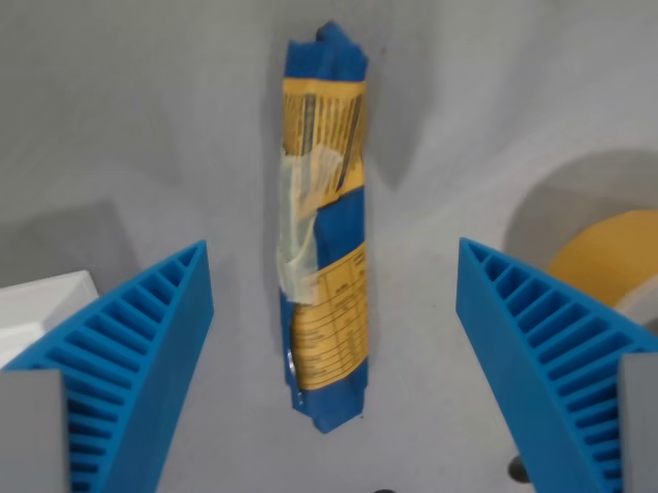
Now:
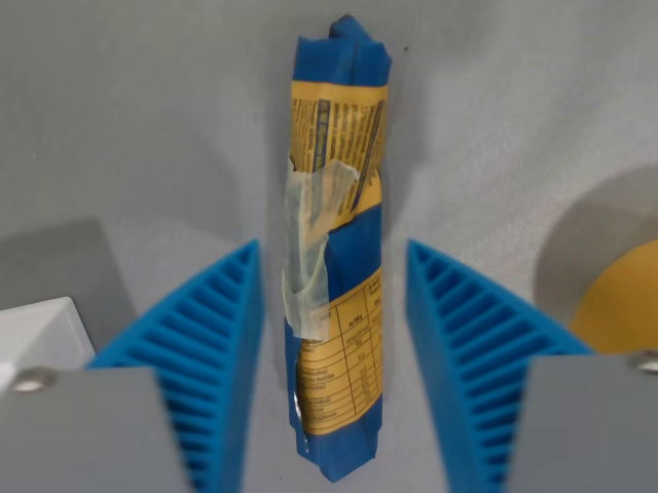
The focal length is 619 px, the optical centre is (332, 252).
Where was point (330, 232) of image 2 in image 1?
[318, 209]
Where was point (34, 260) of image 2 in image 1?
[58, 238]
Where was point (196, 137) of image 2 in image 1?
[201, 128]
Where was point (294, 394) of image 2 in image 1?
[288, 353]
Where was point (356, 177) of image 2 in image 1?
[340, 160]
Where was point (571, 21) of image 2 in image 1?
[527, 23]
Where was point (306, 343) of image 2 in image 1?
[299, 307]
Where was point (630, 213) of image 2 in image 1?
[585, 192]
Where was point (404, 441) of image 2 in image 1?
[389, 401]
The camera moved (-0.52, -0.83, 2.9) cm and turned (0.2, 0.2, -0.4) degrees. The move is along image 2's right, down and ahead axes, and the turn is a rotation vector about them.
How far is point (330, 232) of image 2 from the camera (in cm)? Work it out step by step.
Same point in image 1: (318, 209)
Lens distortion: small
Without the rotation = (318, 209) rotated by (-0.2, -0.2, 0.4) degrees = (316, 211)
Disparity in y = 211 - 232 = -21 px
Pixels from centre = 211 - 252 = -41 px
Depth = (focal length · move down - pixels from centre · move ahead) / disparity = (619 · (-0.83) - (-41) · 2.9) / (-21) = (-513.77 - (-118.9)) / (-21) = -394.87 / (-21) = 18.8 cm
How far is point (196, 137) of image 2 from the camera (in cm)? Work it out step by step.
Same point in image 1: (201, 128)
Lens distortion: small
Without the rotation = (201, 128) rotated by (-0.2, -0.2, 0.4) degrees = (200, 129)
Disparity in y = 129 - 137 = -8 px, too small to triangulate
Estimated depth ≈ 21.2 cm
